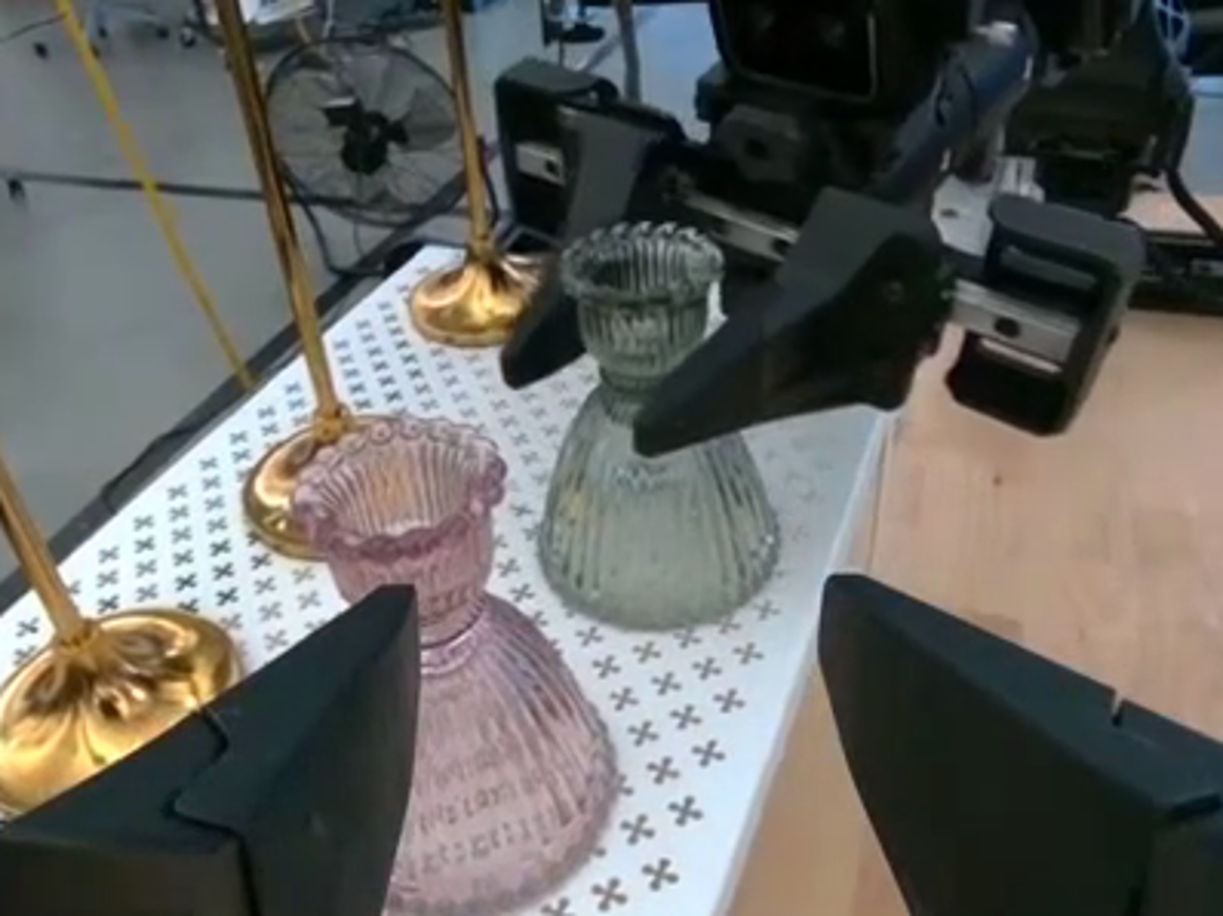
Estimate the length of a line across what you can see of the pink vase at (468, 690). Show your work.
Real span ≈ 10.1 cm
Edge pixels: (401, 418), (520, 901)
Span in the image = √((520 - 401)² + (901 - 418)²) = 497 px
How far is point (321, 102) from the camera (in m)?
2.48
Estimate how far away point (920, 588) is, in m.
0.44
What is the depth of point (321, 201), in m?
2.66
